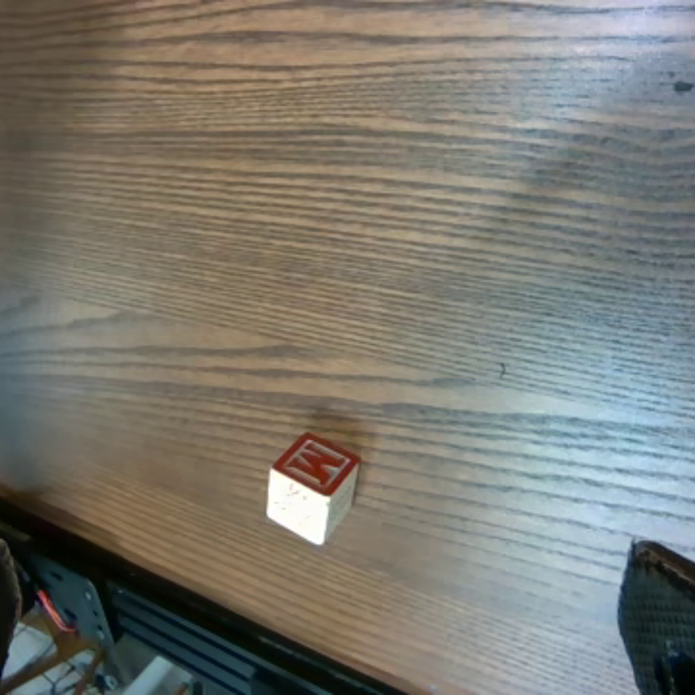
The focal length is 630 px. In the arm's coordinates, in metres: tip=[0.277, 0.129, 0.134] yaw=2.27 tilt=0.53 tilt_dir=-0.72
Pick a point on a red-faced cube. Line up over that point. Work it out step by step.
Red-faced cube: at (313, 473)
Where the gripper would land: (539, 268)
Gap right in the picture ≈ -0.073 m
Gap up in the picture ≈ -0.104 m
Picture right, in the arm's axes = (cos(yaw), sin(yaw)) = (cos(2.27), sin(2.27)) = (-0.644, 0.765)
Picture up, in the arm's axes = (-sin(yaw), cos(yaw)) = (-0.765, -0.644)
Move = gap right * picture right + gap up * picture up = -0.073 * (-0.644, 0.765) + (-0.104) * (-0.765, -0.644) = (0.127, 0.011) m
Goal = tip + move = (0.277, 0.129) + (0.127, 0.011) = (0.404, 0.140) m
Length of the move = sqrt(0.127^2 + 0.011^2) = 0.127 m
Lined up already (within 0.02 m)? 0.127 >= 0.02, so no
